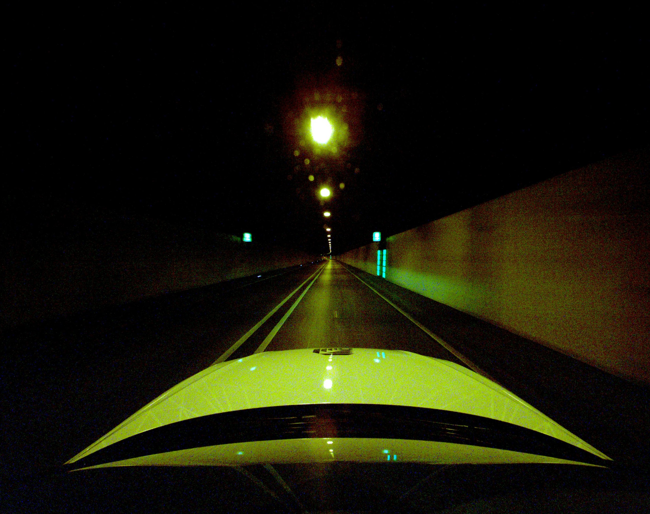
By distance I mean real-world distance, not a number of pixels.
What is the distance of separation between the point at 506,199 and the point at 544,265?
152cm

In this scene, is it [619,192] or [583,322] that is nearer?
[619,192]

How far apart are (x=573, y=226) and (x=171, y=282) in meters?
11.4

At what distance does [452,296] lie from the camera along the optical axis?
6.71 metres

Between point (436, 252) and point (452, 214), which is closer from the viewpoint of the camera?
point (452, 214)

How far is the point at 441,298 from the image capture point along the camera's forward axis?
23.9ft

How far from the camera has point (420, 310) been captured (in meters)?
6.63

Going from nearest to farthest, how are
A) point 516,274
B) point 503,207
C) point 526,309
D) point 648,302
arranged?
1. point 648,302
2. point 526,309
3. point 516,274
4. point 503,207

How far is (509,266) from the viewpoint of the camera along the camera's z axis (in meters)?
4.60

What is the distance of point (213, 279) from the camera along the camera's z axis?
12.7 metres

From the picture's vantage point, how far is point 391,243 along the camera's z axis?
1384 cm

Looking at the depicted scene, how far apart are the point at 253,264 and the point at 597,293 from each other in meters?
18.7

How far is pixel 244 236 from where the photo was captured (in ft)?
54.9

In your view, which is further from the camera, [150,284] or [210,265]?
[210,265]

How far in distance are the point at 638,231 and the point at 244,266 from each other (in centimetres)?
1743

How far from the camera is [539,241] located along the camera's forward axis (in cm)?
397

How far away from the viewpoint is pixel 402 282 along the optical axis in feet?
37.3

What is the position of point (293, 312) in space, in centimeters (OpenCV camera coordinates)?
(-101, 158, 684)

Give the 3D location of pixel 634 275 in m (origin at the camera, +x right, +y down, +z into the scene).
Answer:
(3.41, 0.22, 2.72)

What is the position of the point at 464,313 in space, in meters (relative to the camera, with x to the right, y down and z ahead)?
(3.37, 1.42, 6.08)

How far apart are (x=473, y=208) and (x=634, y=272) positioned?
3436 mm

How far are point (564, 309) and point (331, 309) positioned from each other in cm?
508

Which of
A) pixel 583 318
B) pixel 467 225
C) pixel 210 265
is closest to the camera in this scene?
pixel 583 318
